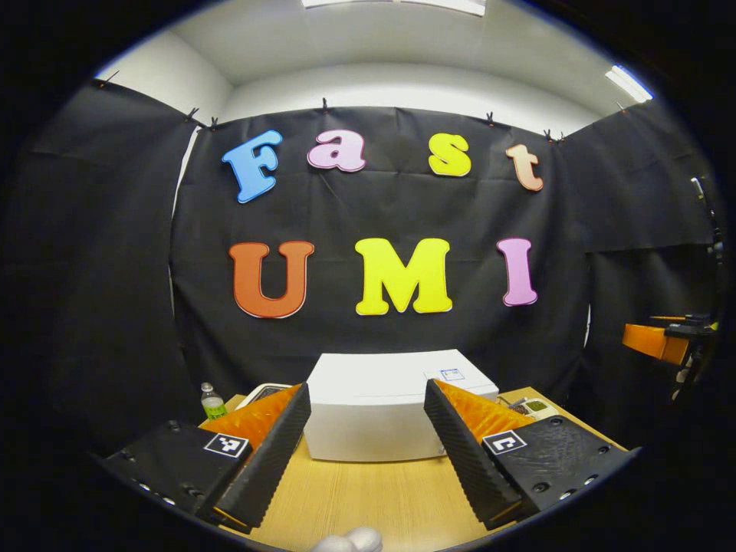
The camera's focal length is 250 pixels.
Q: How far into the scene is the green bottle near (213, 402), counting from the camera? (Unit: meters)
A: ~0.421 m
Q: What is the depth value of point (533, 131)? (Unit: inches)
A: ~33.7 in
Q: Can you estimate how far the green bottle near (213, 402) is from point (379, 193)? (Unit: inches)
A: ~34.6 in
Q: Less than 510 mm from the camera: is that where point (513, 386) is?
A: No
